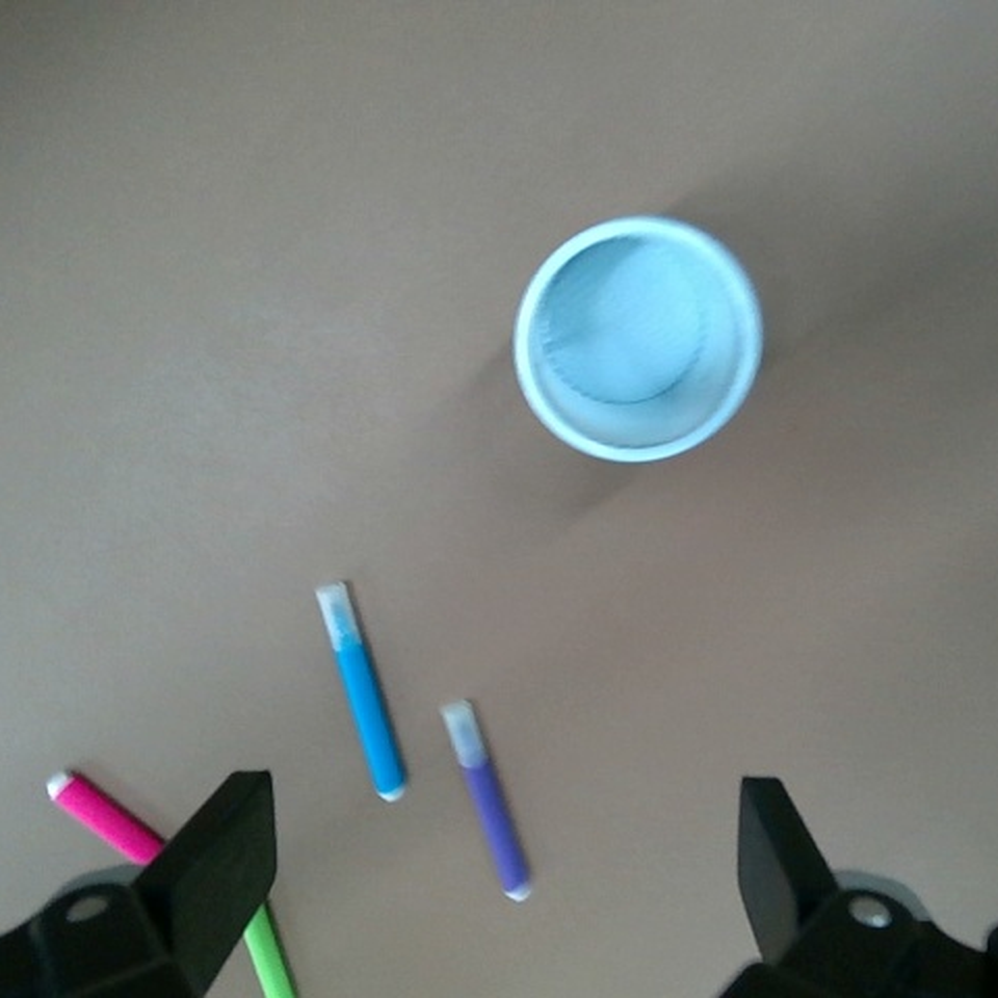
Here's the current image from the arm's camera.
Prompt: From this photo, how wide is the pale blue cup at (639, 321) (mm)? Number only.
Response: 92

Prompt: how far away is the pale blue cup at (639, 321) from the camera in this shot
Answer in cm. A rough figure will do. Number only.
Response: 39

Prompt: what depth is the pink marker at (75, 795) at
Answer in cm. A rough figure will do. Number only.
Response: 47

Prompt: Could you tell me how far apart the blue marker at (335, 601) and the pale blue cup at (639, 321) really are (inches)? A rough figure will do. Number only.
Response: 9

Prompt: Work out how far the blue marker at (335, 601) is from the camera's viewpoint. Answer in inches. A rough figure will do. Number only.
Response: 17

